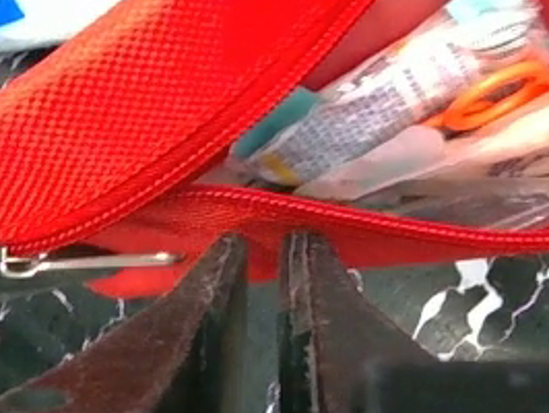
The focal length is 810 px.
Out of the point at x=126, y=149 and the point at x=539, y=230, closest to the camera is the point at x=126, y=149.
Of the point at x=415, y=135 and the point at x=153, y=120, the lower depth value goes to the point at x=153, y=120.
From where the picture was taken, the point at x=512, y=207 is about 14.8 cm away.
From the viewpoint of this photo, the point at x=304, y=65 is 12.7 cm away.
The point at x=250, y=83 has a depth from the camera of 12.3 cm.
The segment joining the point at x=415, y=135 and the point at x=539, y=230 has a length of 3.0 cm.
